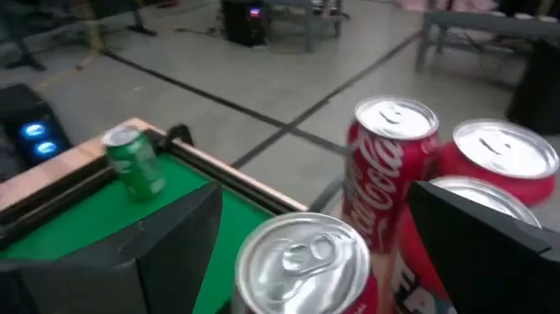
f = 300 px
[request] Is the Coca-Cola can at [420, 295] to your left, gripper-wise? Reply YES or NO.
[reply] NO
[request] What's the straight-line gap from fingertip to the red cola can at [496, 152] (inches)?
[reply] I'd put it at 5.1 inches.
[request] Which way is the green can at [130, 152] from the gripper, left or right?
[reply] Left, as far as I can tell.
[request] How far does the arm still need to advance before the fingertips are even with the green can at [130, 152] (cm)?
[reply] The green can at [130, 152] is 33.2 centimetres ahead.
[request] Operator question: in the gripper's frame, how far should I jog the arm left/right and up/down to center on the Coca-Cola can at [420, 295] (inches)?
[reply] The gripper should go 2.0 inches to the right and 2.5 inches down.
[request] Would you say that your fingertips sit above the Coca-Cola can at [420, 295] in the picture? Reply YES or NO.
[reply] YES.
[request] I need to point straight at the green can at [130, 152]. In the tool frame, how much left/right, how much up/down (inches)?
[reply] The alignment correction needed for the green can at [130, 152] in gripper coordinates is 10.4 inches to the left and 4.7 inches down.
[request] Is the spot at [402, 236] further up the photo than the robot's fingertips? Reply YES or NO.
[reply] NO.
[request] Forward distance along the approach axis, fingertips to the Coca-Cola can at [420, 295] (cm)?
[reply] That'd be 1.3 centimetres.
